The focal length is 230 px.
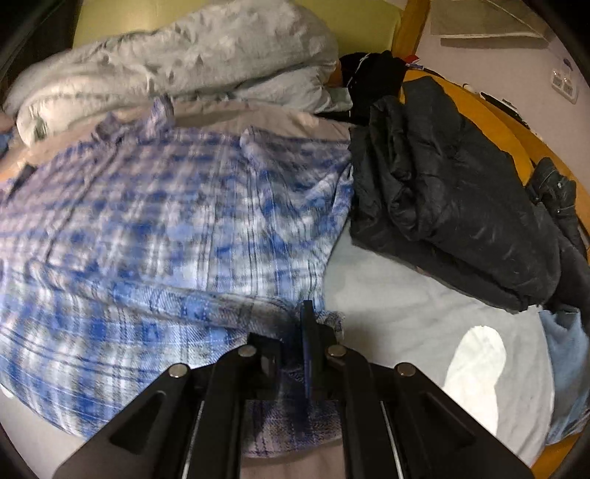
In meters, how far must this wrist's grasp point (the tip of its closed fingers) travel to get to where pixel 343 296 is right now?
0.055

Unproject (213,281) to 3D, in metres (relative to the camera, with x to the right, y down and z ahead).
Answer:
(-0.059, 0.024, 0.160)

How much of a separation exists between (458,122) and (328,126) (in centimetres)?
32.1

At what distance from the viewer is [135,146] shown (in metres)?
0.279

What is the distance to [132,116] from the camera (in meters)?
0.358

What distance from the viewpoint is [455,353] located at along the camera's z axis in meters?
0.142

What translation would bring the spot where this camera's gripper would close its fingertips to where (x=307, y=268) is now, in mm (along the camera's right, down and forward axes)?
(10, -22, 40)

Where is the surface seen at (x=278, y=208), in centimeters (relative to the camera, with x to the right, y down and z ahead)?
(-1.3, -3.5, 19.4)

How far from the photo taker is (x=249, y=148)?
255 millimetres

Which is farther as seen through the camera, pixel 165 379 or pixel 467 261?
pixel 467 261

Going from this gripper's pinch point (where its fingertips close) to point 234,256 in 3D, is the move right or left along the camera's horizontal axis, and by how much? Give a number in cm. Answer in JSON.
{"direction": "left", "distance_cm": 4.8}

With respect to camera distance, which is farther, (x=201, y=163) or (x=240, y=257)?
(x=201, y=163)

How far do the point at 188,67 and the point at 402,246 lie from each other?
0.557 meters

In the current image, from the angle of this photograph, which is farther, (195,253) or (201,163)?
(201,163)

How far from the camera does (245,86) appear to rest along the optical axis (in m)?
0.438

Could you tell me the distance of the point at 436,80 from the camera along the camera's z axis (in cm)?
42.6

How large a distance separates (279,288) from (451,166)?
16.5cm

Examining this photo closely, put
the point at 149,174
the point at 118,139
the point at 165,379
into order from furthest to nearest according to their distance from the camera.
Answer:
the point at 118,139 → the point at 149,174 → the point at 165,379

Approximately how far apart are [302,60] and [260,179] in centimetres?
43.9

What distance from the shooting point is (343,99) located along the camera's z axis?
0.499 m

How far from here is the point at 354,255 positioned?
0.650ft

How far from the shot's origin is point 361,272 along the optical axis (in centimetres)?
18.7

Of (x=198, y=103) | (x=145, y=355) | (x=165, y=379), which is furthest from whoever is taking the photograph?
(x=198, y=103)

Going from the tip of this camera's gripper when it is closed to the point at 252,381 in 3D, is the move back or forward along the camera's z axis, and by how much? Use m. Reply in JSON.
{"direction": "back", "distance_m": 0.059}

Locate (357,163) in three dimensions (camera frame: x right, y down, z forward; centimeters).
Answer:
(5.8, -7.8, 18.9)

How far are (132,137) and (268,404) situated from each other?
44.6 centimetres

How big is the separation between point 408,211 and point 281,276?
4.15 inches
